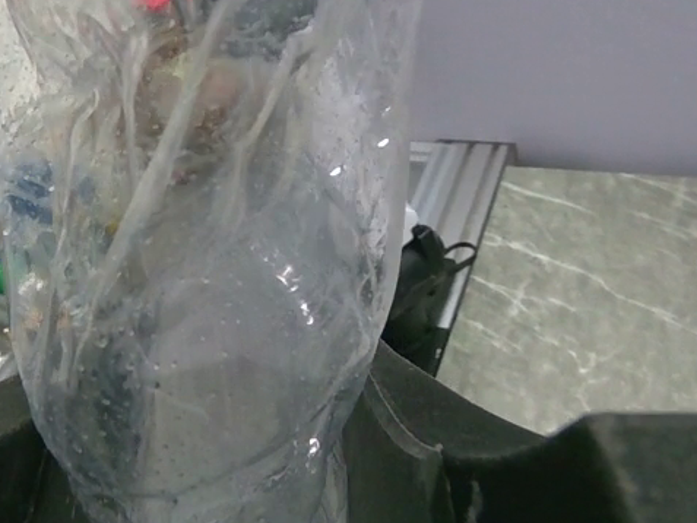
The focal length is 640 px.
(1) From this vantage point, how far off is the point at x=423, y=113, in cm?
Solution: 80.9cm
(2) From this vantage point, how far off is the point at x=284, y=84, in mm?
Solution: 85mm
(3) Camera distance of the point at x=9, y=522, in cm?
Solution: 6.3cm
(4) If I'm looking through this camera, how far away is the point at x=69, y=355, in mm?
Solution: 79mm
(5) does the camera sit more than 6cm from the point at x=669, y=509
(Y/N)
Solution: N
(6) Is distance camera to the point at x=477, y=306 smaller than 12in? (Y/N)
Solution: N
